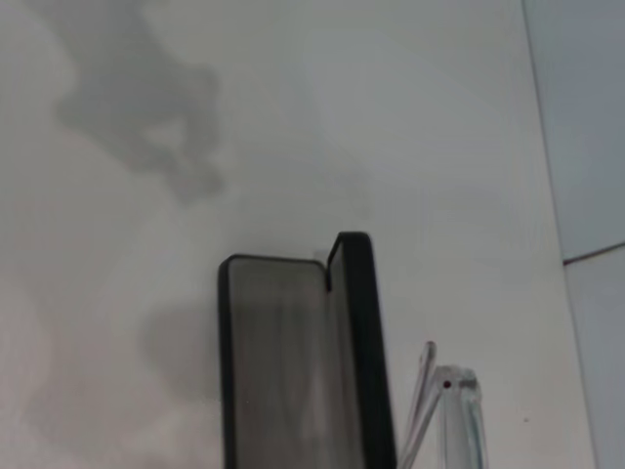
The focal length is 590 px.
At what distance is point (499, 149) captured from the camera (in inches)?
19.29

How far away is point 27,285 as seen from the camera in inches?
11.39

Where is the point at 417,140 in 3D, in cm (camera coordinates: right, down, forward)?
(7.4, -7.3, 44.8)

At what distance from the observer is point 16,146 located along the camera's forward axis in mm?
306

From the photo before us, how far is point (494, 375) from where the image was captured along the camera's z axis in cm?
41.5

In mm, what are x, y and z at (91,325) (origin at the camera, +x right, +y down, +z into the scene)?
(-114, 45, 298)

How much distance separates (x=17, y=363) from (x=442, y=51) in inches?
15.34

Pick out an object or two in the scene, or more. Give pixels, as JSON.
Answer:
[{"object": "clear glasses", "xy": [444, 411]}]

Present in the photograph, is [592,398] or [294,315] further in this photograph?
[592,398]

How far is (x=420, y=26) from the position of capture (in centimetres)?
49.1

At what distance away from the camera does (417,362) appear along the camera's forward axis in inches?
15.19

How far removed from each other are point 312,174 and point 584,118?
244mm

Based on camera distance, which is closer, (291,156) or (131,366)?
(131,366)

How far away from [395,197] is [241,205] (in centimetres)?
11.8

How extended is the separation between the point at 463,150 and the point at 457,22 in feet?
0.41

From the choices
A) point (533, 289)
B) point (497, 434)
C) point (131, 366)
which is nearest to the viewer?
point (131, 366)

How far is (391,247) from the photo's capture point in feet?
1.33

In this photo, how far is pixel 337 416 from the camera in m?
0.34
